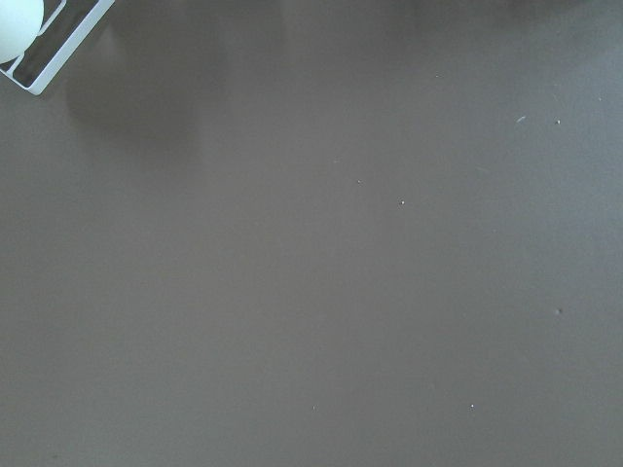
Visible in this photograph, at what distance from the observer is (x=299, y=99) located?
1.293ft

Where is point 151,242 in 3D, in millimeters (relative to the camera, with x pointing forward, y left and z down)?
(389, 138, 6)

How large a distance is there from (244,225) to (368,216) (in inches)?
4.18

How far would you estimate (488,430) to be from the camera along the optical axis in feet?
1.24

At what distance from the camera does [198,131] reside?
0.39 m

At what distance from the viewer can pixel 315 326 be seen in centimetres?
38.3

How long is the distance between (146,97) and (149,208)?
3.84 inches

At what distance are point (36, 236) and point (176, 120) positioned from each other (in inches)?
6.19

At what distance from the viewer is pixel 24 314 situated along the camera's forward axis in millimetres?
387

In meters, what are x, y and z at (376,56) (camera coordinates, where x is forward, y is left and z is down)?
(0.395, -0.056, -0.157)

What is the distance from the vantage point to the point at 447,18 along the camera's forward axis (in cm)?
39.7

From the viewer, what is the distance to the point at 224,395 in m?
0.38

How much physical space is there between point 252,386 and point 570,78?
1.253 ft

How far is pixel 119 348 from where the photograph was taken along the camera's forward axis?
38.4 cm

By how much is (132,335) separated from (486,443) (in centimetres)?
31.1

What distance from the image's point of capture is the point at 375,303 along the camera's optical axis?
384mm

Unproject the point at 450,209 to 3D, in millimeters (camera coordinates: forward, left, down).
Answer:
(388, -118, -23)

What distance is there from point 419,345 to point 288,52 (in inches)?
10.92
